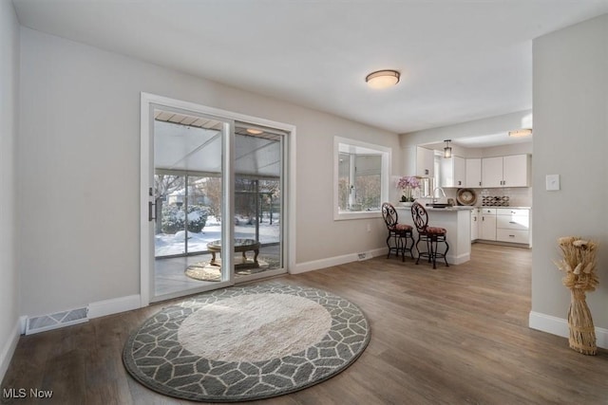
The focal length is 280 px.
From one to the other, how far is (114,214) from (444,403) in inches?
118

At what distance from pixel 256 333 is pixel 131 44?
2798mm

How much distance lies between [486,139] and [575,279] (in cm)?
516

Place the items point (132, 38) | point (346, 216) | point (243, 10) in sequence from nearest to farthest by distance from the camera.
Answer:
1. point (243, 10)
2. point (132, 38)
3. point (346, 216)

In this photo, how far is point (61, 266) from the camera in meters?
2.43

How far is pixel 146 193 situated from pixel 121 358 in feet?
5.05

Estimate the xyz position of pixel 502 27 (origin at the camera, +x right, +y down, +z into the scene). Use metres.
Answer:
(1.64, -1.44, 2.29)

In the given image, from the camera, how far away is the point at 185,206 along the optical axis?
10.5ft

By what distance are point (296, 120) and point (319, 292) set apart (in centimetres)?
248

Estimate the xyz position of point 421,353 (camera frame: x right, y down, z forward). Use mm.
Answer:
(838, 1079, 1983)

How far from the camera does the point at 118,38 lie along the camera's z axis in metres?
2.46

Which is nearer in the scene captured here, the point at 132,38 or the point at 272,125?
the point at 132,38

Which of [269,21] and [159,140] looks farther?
[159,140]

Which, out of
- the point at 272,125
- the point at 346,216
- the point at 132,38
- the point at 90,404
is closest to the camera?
the point at 90,404

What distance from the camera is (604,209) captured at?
209 cm

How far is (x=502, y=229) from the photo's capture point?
21.8 feet

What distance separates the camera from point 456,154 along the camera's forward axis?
6934 millimetres

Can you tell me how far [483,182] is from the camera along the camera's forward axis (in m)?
7.25

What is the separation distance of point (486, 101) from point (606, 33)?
193 cm

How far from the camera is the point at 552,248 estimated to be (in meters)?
2.32

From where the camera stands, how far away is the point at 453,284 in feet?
12.0

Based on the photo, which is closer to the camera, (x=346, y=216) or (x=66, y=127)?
(x=66, y=127)

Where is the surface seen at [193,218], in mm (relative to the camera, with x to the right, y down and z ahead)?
(-1306, 191, 3275)
